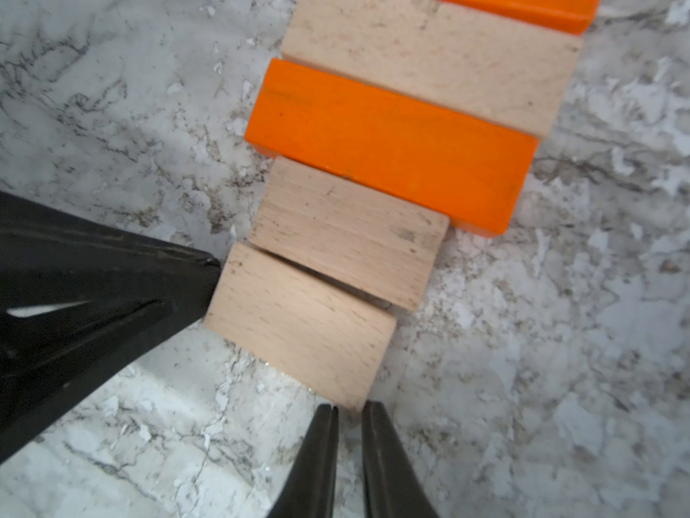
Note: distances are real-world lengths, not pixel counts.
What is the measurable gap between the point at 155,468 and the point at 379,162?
0.438ft

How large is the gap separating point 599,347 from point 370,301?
0.238 ft

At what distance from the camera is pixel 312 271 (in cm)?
9.9

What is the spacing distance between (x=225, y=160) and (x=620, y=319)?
5.69 inches

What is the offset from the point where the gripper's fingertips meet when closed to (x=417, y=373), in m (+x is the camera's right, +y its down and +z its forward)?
(0.026, -0.014, 0.004)

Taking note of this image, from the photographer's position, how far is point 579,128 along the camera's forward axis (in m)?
0.097

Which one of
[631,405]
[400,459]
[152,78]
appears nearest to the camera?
[400,459]

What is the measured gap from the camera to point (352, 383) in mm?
89

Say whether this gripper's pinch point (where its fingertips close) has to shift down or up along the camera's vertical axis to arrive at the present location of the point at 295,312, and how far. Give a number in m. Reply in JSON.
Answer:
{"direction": "up", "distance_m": 0.034}

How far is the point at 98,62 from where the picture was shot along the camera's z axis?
12.2 centimetres

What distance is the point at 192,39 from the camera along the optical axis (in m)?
0.117

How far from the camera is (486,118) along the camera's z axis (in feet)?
0.286

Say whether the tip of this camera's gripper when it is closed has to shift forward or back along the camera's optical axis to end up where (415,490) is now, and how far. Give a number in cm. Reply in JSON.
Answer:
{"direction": "back", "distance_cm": 3.6}

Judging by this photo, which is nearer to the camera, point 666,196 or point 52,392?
point 52,392

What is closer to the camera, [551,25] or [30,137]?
[551,25]

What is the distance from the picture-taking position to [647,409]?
9.0 cm

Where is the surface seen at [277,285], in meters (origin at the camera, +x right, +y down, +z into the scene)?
(-0.022, 0.008, 0.093)

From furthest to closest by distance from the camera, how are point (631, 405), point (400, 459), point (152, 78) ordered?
point (152, 78), point (631, 405), point (400, 459)

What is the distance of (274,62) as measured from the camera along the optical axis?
0.319 ft

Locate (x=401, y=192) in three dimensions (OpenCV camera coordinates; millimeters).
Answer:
(17, -19, 89)

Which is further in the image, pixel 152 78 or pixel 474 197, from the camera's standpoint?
pixel 152 78

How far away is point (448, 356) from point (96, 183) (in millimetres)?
152

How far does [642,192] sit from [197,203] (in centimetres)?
15.3

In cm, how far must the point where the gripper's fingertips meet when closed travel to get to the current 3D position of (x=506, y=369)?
5.6

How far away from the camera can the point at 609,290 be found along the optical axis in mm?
93

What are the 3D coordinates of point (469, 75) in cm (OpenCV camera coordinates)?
(3.8, -5.2, 8.8)

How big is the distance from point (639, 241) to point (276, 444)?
0.135 metres
